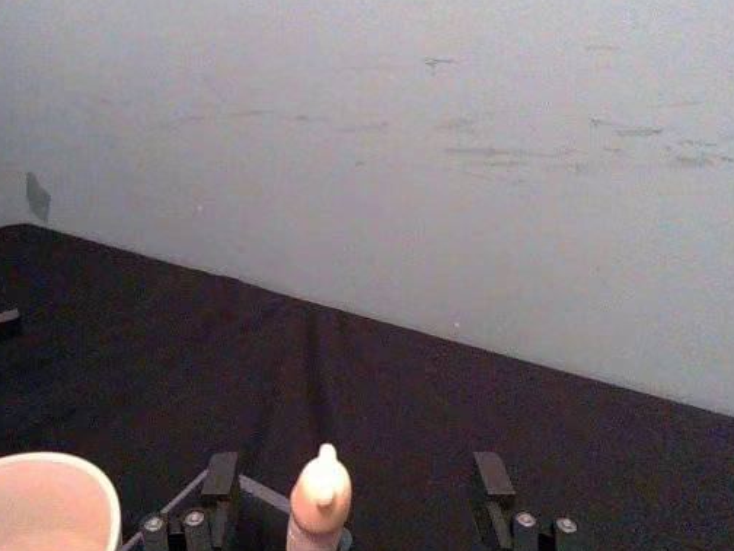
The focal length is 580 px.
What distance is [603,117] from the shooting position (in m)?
0.35

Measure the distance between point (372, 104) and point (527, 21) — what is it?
12.4 centimetres

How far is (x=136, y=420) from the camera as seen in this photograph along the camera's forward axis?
1.353ft

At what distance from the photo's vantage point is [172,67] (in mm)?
522

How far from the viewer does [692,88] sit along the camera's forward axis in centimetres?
32.4

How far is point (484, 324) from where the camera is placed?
0.47 metres

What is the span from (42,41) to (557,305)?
0.59 meters

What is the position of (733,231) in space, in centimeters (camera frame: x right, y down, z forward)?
(21.2, -2.6, 34.5)

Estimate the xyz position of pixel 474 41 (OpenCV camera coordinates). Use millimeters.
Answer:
(68, -149, 372)

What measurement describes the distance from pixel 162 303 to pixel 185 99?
19.9cm

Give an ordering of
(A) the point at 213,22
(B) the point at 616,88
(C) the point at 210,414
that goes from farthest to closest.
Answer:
(A) the point at 213,22
(C) the point at 210,414
(B) the point at 616,88

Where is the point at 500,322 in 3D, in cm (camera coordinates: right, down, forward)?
(10.4, 3.7, 45.8)

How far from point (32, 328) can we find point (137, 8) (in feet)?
1.05

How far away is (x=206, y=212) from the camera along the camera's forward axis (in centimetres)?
58.8

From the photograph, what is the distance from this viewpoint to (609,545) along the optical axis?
309mm

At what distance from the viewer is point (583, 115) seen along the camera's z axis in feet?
1.18

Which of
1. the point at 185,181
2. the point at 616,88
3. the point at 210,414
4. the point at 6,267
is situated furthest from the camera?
the point at 6,267

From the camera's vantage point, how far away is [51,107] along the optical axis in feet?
2.14

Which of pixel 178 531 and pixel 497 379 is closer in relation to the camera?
pixel 178 531

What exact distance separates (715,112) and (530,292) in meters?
0.16

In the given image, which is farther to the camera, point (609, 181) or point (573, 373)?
point (573, 373)

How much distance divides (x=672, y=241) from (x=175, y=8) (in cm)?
42.9
